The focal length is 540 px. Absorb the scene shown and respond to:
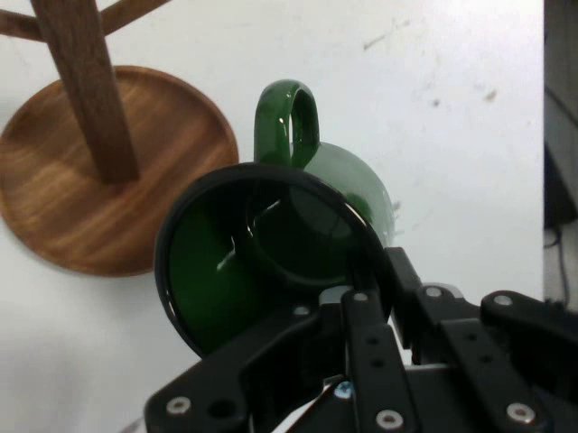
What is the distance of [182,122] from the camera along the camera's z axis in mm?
358

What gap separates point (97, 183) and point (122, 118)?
2.85 inches

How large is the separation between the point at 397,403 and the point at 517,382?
2.3 cm

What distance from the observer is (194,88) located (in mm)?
364

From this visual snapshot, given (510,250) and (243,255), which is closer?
(243,255)

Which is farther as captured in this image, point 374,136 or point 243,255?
point 374,136

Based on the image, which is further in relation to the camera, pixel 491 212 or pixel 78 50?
pixel 491 212

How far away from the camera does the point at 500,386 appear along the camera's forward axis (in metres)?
0.10

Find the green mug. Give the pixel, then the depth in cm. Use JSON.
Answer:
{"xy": [270, 262], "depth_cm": 23.9}

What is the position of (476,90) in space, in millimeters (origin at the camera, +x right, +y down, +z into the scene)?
(146, -98, 429)

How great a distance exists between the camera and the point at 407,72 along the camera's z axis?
16.76 inches

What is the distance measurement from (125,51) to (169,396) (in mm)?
331

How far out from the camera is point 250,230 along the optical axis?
238 millimetres

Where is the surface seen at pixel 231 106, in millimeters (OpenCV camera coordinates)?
(-41, -77, 386)

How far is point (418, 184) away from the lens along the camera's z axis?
0.39 metres

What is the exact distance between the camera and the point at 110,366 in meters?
0.30

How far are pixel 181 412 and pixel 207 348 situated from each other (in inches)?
4.29

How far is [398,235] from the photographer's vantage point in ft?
1.20
